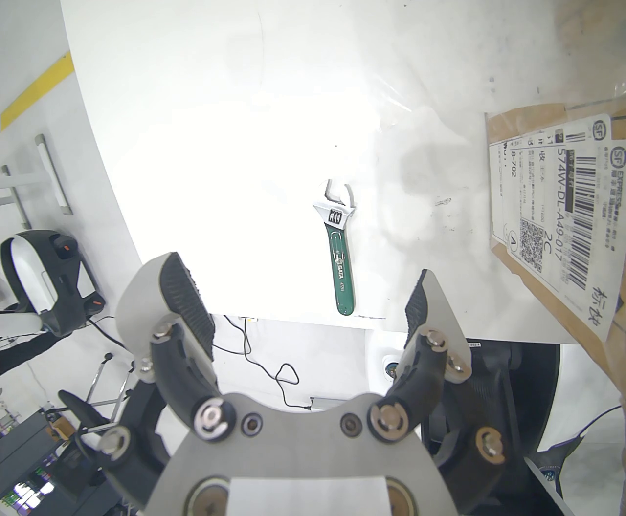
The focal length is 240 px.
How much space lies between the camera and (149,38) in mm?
235

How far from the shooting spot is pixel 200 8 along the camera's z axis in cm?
20.8

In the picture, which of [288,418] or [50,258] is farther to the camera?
[50,258]

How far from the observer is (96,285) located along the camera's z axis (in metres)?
1.58

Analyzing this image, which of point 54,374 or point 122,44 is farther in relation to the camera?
point 54,374

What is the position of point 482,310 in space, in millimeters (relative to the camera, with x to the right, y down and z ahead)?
(184, 52, 232)

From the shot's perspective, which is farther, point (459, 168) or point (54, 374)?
point (54, 374)

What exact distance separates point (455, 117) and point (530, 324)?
214 millimetres

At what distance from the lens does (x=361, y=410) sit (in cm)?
6.2

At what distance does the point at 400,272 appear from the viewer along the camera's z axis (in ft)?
0.81

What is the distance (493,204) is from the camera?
0.19 metres

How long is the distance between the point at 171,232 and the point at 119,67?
21.1cm

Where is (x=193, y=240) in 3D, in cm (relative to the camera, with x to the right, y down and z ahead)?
(-15.4, -2.7, 32.2)

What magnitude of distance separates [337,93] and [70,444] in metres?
2.58

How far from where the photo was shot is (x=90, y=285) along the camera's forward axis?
5.121 ft

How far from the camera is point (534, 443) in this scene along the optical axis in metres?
0.54

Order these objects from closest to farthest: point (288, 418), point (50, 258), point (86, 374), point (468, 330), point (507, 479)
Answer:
point (288, 418) → point (468, 330) → point (507, 479) → point (50, 258) → point (86, 374)

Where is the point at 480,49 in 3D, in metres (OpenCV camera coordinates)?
(0.132, -0.157, 0.157)

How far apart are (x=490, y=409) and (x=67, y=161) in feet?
7.12

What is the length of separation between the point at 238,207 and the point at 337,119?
14.5cm

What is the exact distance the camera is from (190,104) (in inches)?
9.86

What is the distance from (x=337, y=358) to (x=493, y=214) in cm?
105.4

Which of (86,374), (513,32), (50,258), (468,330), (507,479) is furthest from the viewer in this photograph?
(86,374)
